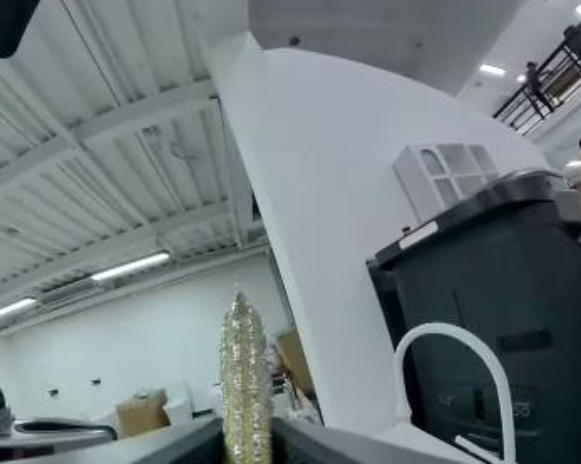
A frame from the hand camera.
closer to viewer the spot at pixel <178, 299> vs the spot at pixel <447, 332> = The spot at pixel <447, 332>.
the spot at pixel <432, 247> camera depth = 0.65 metres.
the spot at pixel <114, 233> observed depth = 2.85 metres.
distance from camera to the spot at pixel <148, 342> = 3.56 metres.
camera depth of the spot at pixel <466, 401> = 0.53 metres.
the spot at pixel <200, 238> z-depth = 3.61 metres.
